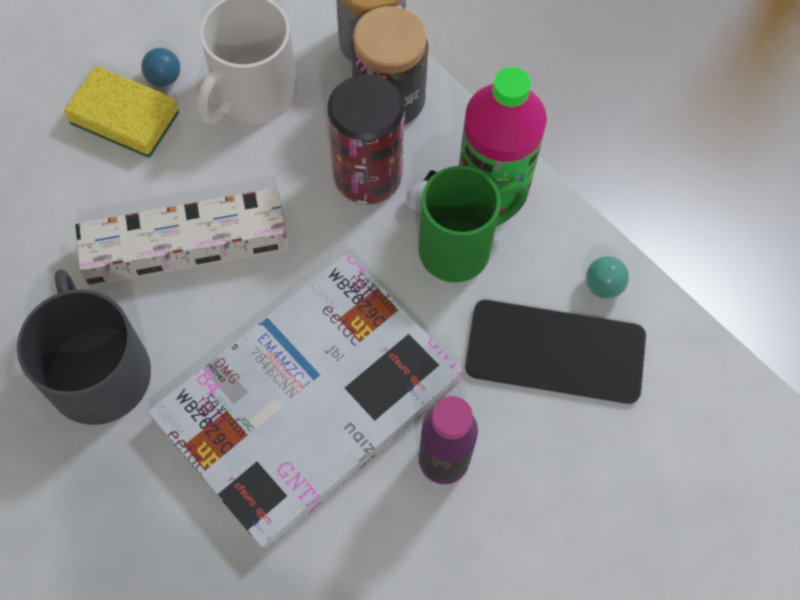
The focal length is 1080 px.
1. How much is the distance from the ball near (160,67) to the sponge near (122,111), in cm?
Approx. 5.6cm.
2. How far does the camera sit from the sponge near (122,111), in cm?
Approx. 102.7cm.
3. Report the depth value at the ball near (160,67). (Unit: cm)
Approx. 103.7cm.
